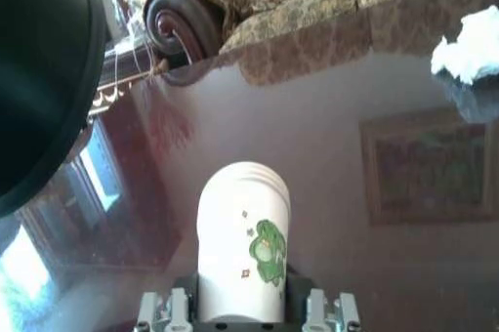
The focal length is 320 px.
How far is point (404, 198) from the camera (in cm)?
30.2
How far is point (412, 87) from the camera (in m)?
0.438
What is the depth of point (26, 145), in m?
0.238
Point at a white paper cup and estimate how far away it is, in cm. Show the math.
Location: (240, 237)
Endpoints: (198, 240), (287, 243)
Size in the image = sqrt((287 - 198)**2 + (243 - 240)**2) = 89 px
Physical size ~ 6.2 cm
Distance = focal length * physical size / size in the image = 320 * 6.2 / 89 = 22.3 cm
